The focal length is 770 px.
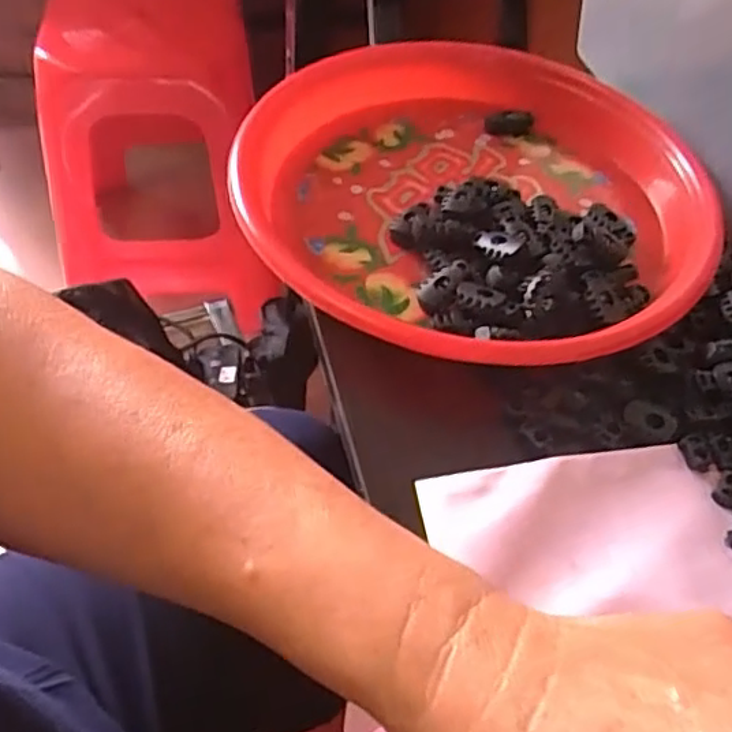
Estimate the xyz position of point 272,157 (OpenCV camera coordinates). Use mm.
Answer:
(-49, -110, 405)

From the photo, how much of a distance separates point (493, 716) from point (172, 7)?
1233 millimetres

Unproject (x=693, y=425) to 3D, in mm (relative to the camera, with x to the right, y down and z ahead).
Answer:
(135, 25, 316)

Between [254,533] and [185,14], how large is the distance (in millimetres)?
1163

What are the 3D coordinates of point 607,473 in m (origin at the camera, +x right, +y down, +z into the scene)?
(0.096, 0.043, 0.306)

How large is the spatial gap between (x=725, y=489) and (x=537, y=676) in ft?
0.467

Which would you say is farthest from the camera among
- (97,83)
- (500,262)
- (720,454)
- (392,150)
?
(97,83)

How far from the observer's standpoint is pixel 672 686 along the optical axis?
0.637ft

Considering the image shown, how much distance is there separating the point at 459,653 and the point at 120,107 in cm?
100.0

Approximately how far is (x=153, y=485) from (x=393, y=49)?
0.319m

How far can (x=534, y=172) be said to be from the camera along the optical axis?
42.9 centimetres

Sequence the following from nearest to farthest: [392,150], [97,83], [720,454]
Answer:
[720,454], [392,150], [97,83]

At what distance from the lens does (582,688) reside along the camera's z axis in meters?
0.198

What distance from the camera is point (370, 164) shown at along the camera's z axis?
421mm

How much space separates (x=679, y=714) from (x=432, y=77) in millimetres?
376

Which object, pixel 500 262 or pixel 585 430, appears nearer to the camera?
pixel 585 430

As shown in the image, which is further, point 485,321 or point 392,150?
point 392,150

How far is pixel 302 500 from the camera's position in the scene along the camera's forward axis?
234mm

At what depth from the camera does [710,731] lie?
0.600 feet

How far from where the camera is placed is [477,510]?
288 mm

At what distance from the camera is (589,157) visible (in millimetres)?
449

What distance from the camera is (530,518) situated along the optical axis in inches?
11.35

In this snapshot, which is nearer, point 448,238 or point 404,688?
point 404,688
